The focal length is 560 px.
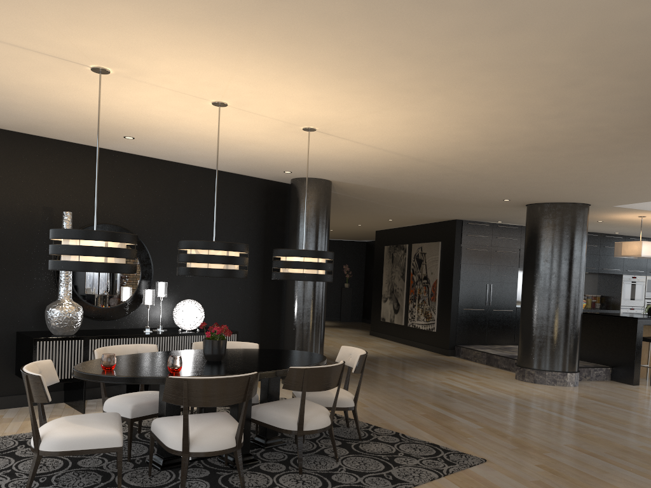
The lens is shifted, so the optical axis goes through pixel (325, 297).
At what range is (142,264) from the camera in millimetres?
6416

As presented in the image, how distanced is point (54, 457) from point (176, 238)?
125 inches

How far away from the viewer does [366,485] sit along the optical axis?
394cm

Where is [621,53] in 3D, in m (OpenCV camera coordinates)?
(1.59, -1.31, 3.02)

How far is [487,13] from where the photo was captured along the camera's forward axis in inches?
104

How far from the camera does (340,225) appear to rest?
1361 centimetres

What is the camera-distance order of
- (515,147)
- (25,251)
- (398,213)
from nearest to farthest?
1. (515,147)
2. (25,251)
3. (398,213)

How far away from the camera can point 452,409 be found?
256 inches

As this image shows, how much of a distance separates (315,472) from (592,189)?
5265 millimetres

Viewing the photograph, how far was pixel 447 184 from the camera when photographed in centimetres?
729

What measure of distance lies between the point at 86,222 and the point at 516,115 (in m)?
4.40

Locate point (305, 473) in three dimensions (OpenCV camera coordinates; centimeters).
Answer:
(-15, 129, 411)

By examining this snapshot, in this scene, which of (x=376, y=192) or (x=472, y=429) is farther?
(x=376, y=192)

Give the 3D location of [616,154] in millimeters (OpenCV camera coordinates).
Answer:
(2716, -1339, 5229)

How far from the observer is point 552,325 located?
840cm

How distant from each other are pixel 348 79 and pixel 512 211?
669 cm

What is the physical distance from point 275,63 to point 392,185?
14.1 feet

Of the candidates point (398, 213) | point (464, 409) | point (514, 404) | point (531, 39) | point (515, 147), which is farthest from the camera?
point (398, 213)

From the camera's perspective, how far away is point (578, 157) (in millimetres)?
5431

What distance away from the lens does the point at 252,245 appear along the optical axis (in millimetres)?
7457

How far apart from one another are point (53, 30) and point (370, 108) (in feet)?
7.04

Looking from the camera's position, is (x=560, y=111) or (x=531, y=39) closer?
(x=531, y=39)

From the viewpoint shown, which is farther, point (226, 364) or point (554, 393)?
point (554, 393)
